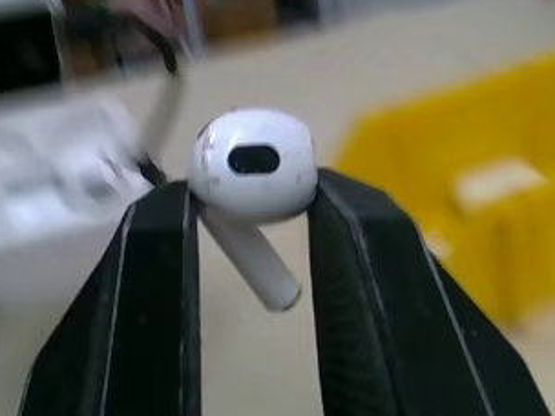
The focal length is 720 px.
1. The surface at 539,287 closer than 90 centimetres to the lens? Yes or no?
Yes
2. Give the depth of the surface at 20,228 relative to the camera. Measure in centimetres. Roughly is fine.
18 centimetres
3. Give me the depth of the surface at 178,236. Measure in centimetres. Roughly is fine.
8 centimetres
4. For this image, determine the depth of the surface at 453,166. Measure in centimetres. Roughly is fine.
44 centimetres
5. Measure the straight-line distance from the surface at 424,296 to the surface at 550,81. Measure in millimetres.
406 millimetres
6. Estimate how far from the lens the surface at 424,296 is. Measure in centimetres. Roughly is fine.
7 centimetres
